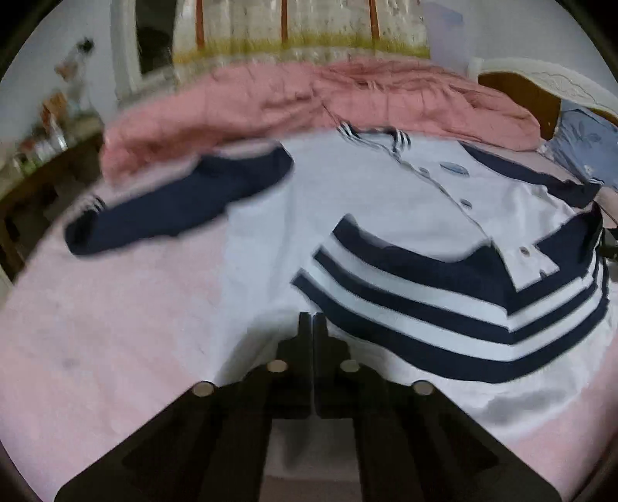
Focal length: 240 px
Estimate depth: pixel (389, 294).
About 164 millimeters.

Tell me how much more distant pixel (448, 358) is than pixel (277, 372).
by 45 millimeters

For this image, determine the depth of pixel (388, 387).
68 millimeters, roughly.

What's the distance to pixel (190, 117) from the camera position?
425 millimeters from the camera.

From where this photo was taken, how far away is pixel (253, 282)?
It's about 185 millimeters away.

